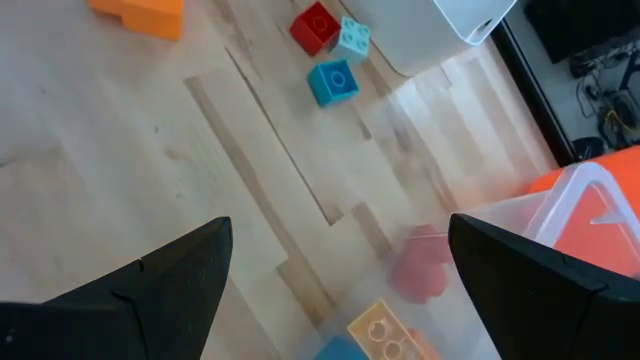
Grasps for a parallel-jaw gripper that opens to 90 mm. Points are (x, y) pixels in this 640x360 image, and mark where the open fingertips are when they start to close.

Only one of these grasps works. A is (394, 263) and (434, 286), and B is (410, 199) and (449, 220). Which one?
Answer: A

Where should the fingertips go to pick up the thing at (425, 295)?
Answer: [[407, 315], [431, 219]]

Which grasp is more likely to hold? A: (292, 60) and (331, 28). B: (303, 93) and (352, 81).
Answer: B

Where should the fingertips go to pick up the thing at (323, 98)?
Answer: [[296, 71], [355, 109]]

